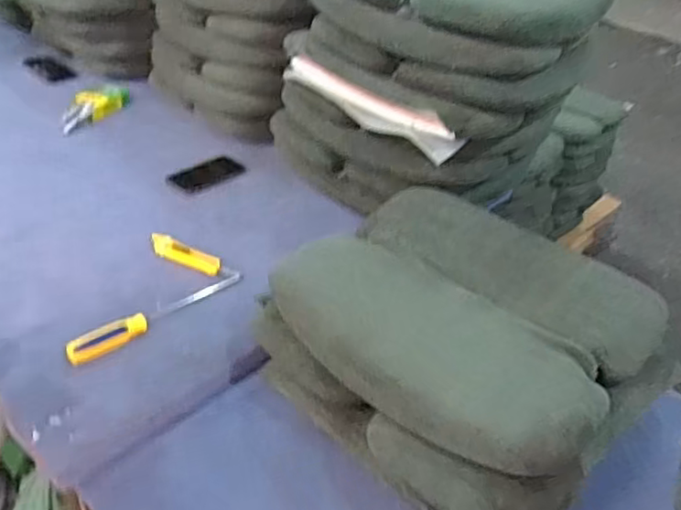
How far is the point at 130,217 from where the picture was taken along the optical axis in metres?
1.223

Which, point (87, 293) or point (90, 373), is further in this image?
point (87, 293)

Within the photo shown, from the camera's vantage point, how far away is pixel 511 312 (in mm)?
882

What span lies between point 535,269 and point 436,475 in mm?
397

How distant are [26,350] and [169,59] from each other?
87.4 centimetres

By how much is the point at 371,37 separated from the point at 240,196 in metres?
0.420

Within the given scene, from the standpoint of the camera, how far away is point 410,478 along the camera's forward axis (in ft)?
2.346

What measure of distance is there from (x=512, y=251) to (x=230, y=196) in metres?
0.594

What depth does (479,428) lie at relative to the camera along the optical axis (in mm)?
705

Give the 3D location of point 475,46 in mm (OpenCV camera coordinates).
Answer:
(212, -329, 1015)

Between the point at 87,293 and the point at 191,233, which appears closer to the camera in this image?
the point at 87,293

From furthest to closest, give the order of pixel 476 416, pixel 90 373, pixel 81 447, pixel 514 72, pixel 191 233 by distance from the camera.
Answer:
pixel 191 233 → pixel 514 72 → pixel 90 373 → pixel 81 447 → pixel 476 416

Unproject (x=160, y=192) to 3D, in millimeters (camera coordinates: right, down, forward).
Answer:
(-363, -127, 1302)

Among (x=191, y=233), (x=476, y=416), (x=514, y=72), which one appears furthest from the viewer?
(x=191, y=233)

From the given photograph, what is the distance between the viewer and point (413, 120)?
1.101 metres

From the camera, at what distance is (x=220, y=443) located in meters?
0.849

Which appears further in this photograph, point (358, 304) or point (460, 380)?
point (358, 304)

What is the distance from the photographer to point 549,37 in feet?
3.435

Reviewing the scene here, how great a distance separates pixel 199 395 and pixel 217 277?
24.3cm

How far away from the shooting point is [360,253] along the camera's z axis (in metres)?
0.925

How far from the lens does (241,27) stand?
1.377m

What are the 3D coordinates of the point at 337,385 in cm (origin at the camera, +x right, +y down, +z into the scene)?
(-0.4, 16.3, 80.6)

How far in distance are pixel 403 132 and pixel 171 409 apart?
0.595 metres
